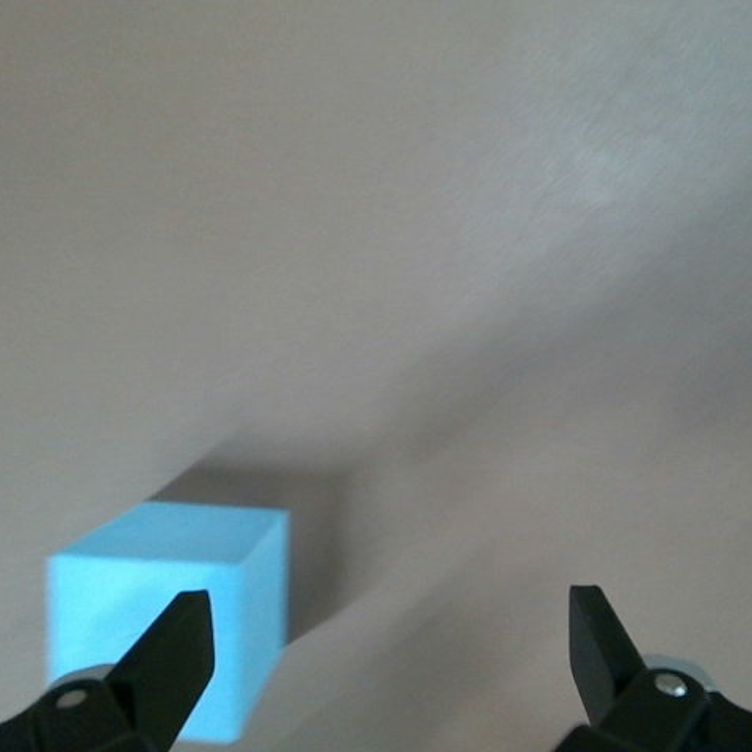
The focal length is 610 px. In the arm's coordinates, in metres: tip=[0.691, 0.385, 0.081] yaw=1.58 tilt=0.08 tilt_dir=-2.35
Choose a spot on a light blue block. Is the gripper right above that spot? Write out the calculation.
Light blue block: pixel (115, 603)
Going straight down, the gripper lands at: (414, 513)
Gap right in the image ≈ -0.091 m
Gap up in the image ≈ -0.012 m
Image right, in the arm's axes = (cos(yaw), sin(yaw)) = (cos(1.58), sin(1.58)) = (-0.009, 1.000)
Image up, in the arm's axes = (-sin(yaw), cos(yaw)) = (-1.000, -0.009)
Move = gap right × image right + gap up × image up = -0.091 × (-0.009, 1.000) + (-0.012) × (-1.000, -0.009) = (0.013, -0.091) m
Goal = tip + move = (0.691, 0.385) + (0.013, -0.091) = (0.704, 0.294) m
Distance to move = √(0.013² + (-0.091)²) = 0.092 m
Lined up (within 0.02 m)? 0.092 ≥ 0.02, so no
